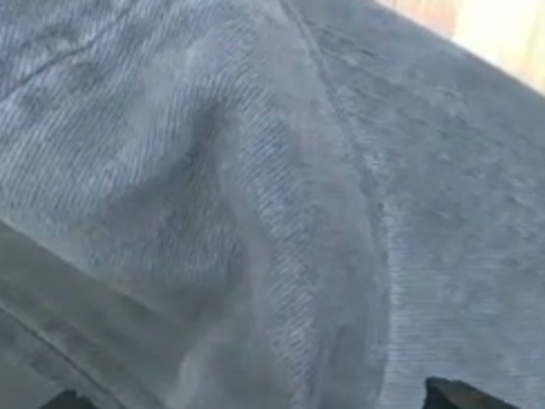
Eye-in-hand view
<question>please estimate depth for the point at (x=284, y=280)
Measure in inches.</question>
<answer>5 inches.</answer>
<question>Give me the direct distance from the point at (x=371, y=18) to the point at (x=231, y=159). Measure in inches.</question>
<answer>2 inches.</answer>
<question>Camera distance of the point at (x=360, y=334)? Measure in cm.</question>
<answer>12 centimetres.</answer>
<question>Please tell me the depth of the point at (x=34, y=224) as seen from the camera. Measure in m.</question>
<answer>0.11 metres.</answer>
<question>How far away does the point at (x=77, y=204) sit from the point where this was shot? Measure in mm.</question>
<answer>112 millimetres.</answer>
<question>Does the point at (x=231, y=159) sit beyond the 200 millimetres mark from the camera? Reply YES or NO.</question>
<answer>NO.</answer>
